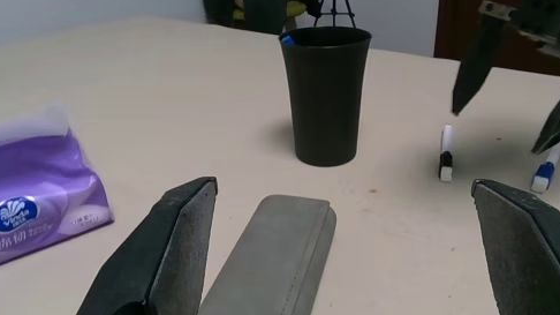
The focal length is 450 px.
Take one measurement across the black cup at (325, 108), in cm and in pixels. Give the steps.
True size ≈ 13.0 cm
Edge pixels: (325, 28), (325, 165)
Apparent size = 165 − 28 = 137 px
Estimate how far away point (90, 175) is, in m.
0.325
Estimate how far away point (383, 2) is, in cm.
232.4
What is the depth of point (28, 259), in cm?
31.4
